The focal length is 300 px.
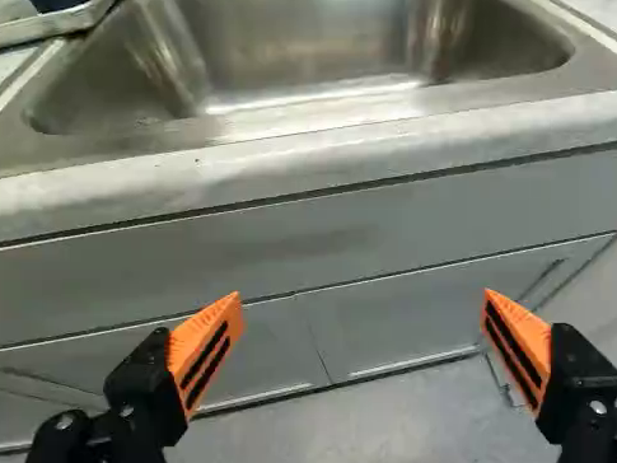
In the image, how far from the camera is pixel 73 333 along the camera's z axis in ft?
1.351

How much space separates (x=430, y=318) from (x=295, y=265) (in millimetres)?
352

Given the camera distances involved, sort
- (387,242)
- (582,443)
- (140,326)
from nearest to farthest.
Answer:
(582,443) < (387,242) < (140,326)

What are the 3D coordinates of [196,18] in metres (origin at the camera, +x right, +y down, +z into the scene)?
(-0.161, -0.312, 0.474)

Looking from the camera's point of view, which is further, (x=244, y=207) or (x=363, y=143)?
(x=244, y=207)

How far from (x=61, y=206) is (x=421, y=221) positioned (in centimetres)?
29.5

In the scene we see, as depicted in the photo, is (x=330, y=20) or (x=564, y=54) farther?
(x=330, y=20)

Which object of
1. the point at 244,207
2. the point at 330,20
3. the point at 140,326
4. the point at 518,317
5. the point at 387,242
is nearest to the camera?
the point at 518,317

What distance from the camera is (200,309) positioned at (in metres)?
0.406

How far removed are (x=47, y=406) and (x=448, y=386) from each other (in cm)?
100.3

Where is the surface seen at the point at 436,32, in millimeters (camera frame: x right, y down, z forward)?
(212, -331, 475)

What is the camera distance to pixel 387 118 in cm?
23.5

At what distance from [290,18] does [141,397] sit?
526 millimetres

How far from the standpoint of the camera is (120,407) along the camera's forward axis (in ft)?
0.375

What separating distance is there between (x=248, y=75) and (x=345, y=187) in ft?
1.245

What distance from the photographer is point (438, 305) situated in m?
0.511

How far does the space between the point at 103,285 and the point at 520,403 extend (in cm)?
109.3

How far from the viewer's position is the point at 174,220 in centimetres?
26.6

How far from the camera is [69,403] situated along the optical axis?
63.7cm

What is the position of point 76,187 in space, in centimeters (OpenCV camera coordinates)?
(-16.0, -3.1, 24.1)

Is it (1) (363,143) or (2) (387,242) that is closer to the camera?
(1) (363,143)

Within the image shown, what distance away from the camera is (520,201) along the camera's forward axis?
28.9cm

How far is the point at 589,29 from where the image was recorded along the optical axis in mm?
283
